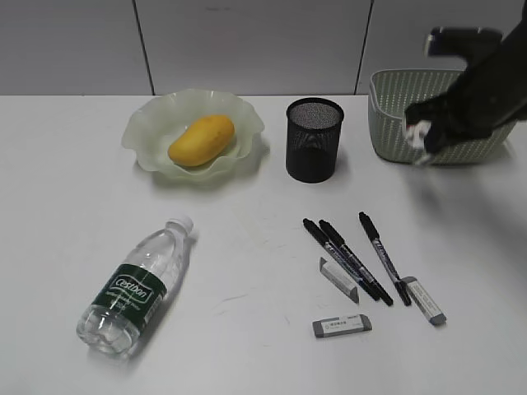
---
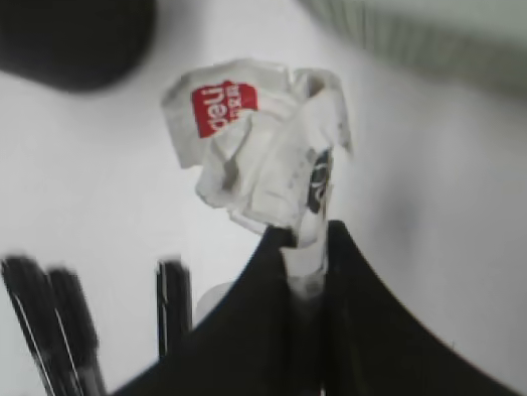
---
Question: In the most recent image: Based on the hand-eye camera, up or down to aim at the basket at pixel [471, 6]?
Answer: Camera frame says up.

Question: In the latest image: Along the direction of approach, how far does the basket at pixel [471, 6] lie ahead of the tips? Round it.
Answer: The basket at pixel [471, 6] is 5 inches ahead.

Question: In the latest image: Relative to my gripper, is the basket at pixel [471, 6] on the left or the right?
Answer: From what I can see, right.

